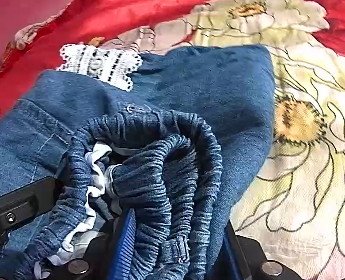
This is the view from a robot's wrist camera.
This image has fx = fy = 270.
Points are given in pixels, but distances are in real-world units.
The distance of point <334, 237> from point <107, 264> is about 9.7 centimetres.
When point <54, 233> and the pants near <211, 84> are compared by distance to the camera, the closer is point <54, 233>.
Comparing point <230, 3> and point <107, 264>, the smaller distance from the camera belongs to point <107, 264>.
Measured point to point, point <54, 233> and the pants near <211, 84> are 11.8 centimetres apart.
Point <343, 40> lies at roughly 18.3 centimetres from the camera.
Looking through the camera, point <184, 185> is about 10.4 centimetres away.
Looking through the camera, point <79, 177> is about 10.3 centimetres away.
